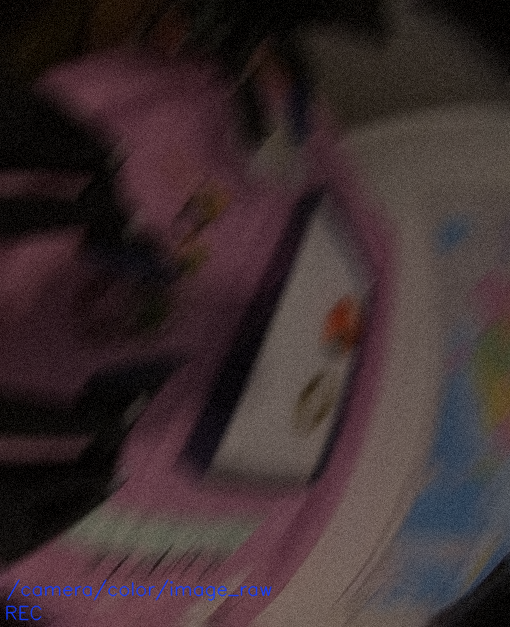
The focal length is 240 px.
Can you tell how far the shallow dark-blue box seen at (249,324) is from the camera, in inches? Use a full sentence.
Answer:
The camera is 6.9 inches from the shallow dark-blue box seen at (249,324).
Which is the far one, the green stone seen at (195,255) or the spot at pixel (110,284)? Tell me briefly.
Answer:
The green stone seen at (195,255), I'd say.
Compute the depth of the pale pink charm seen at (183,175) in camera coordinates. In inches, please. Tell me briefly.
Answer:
Approximately 5.9 inches.
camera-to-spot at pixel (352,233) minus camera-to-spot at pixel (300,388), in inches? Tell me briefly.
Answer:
Around 4.8 inches, I think.
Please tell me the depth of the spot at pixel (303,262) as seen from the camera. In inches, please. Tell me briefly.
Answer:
It's roughly 9.7 inches from the lens.
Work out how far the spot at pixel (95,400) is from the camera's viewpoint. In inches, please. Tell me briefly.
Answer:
2.4 inches or so.
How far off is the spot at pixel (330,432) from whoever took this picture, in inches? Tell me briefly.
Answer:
It's 10.0 inches away.
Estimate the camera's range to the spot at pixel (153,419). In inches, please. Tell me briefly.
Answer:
5.2 inches or so.
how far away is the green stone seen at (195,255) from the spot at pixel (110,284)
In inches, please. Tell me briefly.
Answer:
Approximately 2.3 inches.
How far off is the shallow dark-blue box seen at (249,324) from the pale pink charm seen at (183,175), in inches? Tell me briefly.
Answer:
4.7 inches or so.
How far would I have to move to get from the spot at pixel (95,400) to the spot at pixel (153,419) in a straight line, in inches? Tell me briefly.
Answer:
Roughly 3.2 inches in a straight line.
